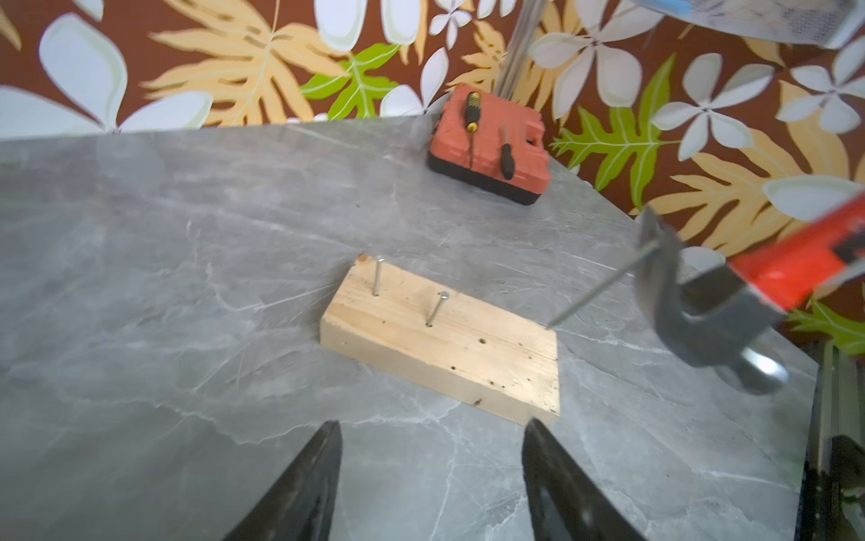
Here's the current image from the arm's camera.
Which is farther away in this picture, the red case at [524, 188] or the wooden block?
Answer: the red case
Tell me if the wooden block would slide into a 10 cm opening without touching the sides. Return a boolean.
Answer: true
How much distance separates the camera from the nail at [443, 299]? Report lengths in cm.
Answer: roughly 23.4 cm
